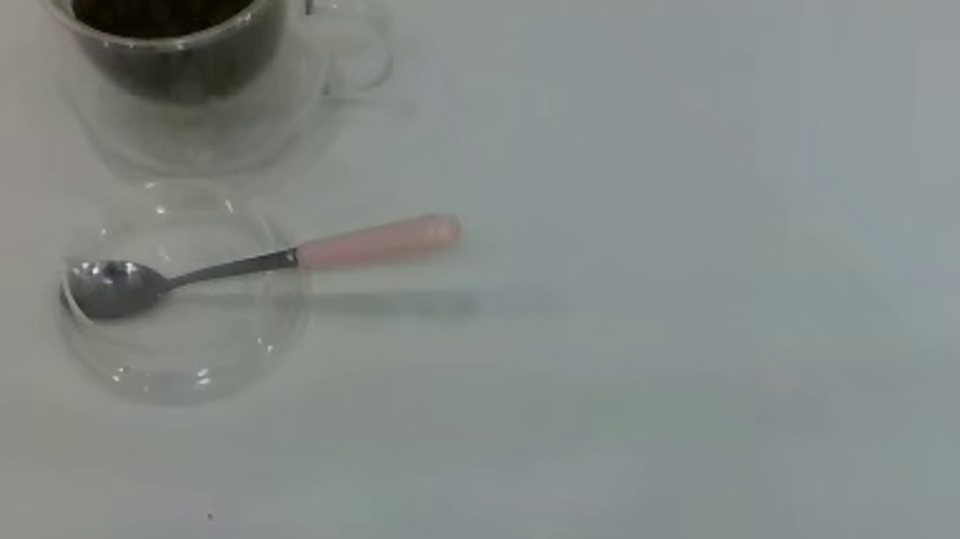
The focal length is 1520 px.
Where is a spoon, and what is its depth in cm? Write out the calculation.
Pixel: (111, 292)
Edge pixels: (69, 294), (452, 244)
Size in the image = sqrt((452 - 69)^2 + (294 - 244)^2) = 386 px
Physical size: about 13.8 cm
Depth = focal length * physical size / size in the image = 1520 * 13.8 / 386 = 54.3 cm
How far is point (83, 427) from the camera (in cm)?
52.8
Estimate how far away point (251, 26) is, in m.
0.545
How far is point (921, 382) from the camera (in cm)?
54.5
